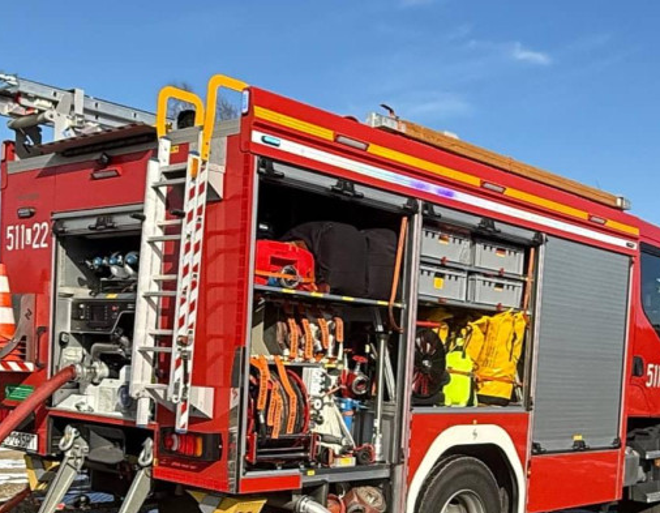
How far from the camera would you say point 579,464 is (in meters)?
7.22

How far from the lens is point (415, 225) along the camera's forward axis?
18.3 feet

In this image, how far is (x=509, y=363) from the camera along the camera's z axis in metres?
6.56

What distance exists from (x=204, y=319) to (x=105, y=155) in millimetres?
1502

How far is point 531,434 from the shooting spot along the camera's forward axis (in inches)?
260

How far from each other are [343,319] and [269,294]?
86cm

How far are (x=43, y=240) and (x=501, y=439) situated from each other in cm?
347

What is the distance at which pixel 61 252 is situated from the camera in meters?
5.93

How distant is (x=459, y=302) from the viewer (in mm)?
6151

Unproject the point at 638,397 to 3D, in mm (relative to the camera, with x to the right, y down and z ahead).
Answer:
(2833, 1297, 8082)

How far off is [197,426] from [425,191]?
6.97ft

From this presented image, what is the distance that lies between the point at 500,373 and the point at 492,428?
478mm

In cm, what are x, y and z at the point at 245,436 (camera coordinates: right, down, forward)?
(-45, 95, 462)

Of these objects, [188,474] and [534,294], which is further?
[534,294]

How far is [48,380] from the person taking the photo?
5553mm

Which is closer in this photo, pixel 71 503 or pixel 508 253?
pixel 508 253

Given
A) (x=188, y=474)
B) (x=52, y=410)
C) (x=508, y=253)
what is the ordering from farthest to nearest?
(x=508, y=253)
(x=52, y=410)
(x=188, y=474)

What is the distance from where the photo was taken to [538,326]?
6.71 meters

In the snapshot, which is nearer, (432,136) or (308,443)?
(308,443)

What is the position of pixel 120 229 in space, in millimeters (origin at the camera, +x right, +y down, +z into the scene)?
(-1298, -166, 5498)

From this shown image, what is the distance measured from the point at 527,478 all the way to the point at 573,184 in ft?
8.16

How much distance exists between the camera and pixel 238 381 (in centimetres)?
456

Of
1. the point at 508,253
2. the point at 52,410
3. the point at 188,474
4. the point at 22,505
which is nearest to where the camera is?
the point at 188,474
